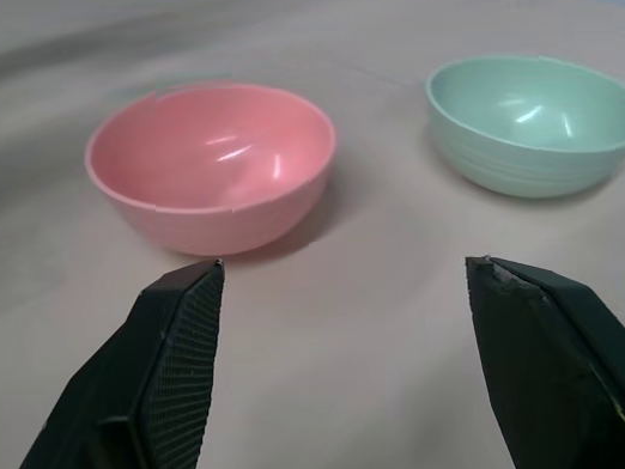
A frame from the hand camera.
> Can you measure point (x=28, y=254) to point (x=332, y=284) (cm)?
Roughly 17.7 cm
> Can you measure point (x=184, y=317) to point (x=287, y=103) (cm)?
Roughly 23.2 cm
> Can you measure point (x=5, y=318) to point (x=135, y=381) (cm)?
Roughly 22.2 cm
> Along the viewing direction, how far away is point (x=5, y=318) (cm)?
Roughly 23.6 cm
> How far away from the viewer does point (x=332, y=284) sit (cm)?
Roughly 24.5 cm
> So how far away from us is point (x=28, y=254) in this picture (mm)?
Roughly 269 mm
